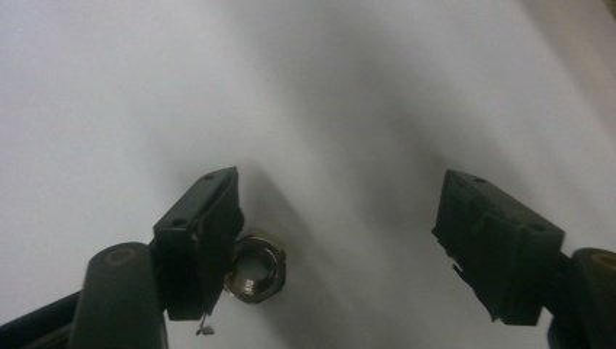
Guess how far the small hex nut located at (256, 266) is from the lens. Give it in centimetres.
9.5 cm.
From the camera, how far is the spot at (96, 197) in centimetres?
10.9 cm.
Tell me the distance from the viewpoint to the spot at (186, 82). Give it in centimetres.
11.3 cm.
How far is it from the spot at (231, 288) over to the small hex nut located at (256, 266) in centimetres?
1.0 cm.
